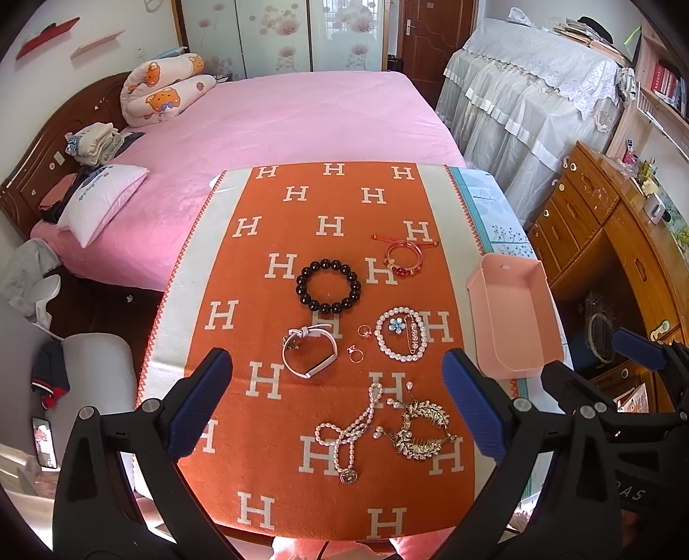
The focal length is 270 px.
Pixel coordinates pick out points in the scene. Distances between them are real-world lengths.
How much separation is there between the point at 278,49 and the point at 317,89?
63.18 inches

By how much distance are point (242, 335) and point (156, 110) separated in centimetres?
211.9

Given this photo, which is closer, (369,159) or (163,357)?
(163,357)

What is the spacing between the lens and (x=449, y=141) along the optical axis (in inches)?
37.33

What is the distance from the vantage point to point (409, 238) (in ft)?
1.526

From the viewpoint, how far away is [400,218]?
496 millimetres

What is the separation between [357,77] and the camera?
5.553ft

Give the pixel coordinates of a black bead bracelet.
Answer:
(328, 285)

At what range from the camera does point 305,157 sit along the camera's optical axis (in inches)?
37.42

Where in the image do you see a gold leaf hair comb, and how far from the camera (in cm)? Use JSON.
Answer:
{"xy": [420, 431], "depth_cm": 28.5}

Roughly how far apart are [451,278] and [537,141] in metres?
1.334

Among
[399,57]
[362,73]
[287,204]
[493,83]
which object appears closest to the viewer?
[287,204]

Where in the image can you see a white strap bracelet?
(309, 351)

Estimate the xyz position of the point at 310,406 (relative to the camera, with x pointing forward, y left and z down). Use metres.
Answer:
(0.321, 0.039, 0.176)

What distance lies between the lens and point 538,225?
4.017 feet

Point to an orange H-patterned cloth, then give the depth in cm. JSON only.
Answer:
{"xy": [280, 207], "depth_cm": 54.9}

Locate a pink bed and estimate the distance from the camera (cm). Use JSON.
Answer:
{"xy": [280, 116], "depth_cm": 124.4}

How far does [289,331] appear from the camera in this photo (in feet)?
1.158

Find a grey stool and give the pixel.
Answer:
(95, 366)

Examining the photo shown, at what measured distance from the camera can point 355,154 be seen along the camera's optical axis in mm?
922

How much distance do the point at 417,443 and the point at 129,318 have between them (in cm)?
151.4

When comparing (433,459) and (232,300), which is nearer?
(433,459)

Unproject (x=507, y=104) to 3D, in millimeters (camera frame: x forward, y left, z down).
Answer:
(1226, -1112, -1122)
